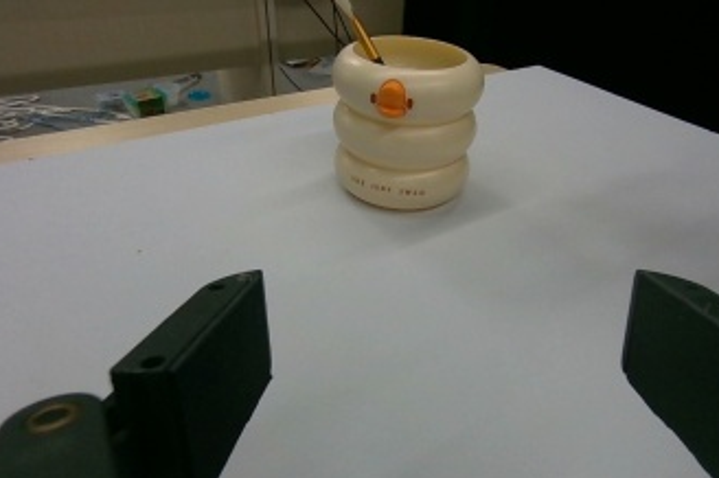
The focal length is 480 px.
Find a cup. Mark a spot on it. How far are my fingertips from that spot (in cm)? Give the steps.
Where the fingertips would meet: at (453, 290), depth ≈ 11.2 cm
Cup: at (404, 123), depth ≈ 29.8 cm
Ahead = object depth - fingertip depth = 29.8 - 11.2 = 18.6 cm
Right of the fingertips ≈ -1.3 cm
Down from the fingertips ≈ -9.3 cm
Straight-line distance = sqrt(ahead^2 + right^2 + down^2) = sqrt(18.6^2 + (-1.3)^2 + (-9.3)^2) = 20.8 cm
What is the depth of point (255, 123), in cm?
44.6
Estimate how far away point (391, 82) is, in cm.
28.2
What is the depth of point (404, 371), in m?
0.23
